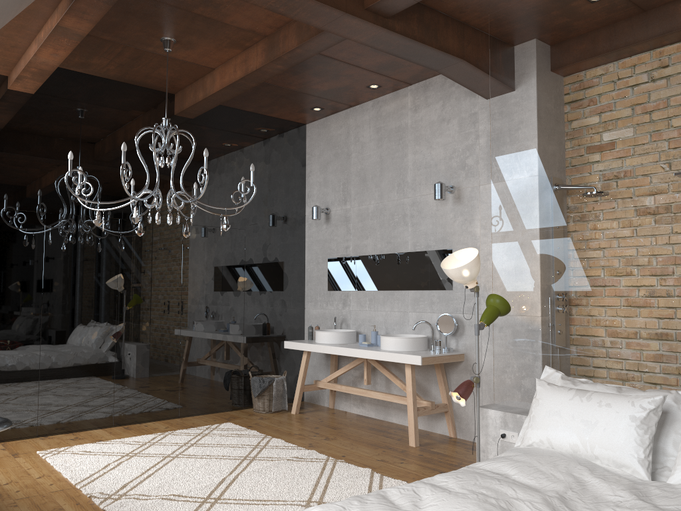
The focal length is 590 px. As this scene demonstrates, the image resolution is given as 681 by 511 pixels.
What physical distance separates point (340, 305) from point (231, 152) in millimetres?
2098

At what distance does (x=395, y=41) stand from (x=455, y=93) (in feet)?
4.66

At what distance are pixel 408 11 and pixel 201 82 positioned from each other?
7.90 feet

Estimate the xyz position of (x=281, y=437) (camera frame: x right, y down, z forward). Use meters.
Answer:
(-0.52, 1.62, 5.25)

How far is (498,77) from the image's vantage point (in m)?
4.33

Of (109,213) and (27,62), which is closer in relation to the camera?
(27,62)

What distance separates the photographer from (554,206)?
3.93 meters

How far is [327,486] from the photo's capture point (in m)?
3.89

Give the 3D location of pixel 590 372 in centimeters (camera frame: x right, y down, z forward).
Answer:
(156, 73, 369)

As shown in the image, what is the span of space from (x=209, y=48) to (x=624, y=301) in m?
3.80

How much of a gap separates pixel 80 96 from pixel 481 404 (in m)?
4.63

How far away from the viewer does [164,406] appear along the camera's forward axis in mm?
5953

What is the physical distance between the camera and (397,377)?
217 inches

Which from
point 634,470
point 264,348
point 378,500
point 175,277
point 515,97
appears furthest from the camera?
point 264,348

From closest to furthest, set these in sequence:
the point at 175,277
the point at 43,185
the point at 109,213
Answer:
the point at 43,185 → the point at 109,213 → the point at 175,277

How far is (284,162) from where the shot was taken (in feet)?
23.1

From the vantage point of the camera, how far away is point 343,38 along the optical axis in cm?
433

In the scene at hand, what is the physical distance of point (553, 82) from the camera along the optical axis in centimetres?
397

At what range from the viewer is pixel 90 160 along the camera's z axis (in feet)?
18.4

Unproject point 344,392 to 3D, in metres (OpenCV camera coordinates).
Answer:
(0.04, 1.40, 6.04)

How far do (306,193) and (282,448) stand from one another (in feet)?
10.9

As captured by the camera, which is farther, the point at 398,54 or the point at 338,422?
the point at 338,422

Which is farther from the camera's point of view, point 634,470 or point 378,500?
point 634,470
